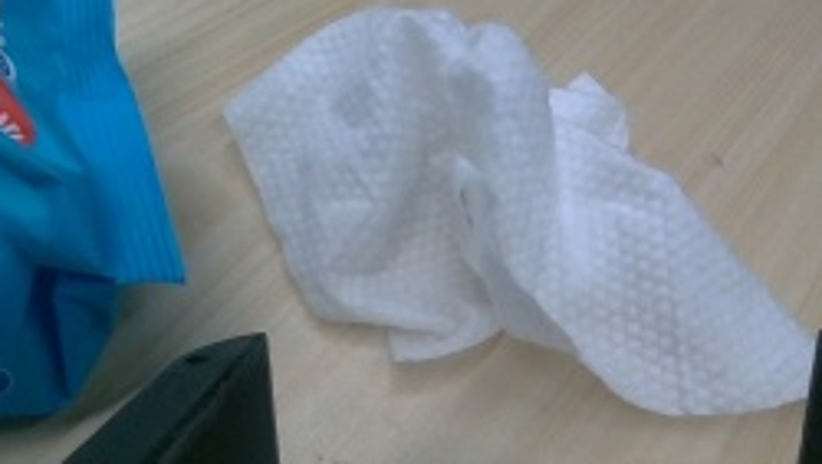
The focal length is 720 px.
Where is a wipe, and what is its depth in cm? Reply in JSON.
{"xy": [471, 215], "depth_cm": 15.8}
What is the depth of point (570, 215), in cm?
17.3
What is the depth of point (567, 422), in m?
0.165
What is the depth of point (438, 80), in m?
0.161
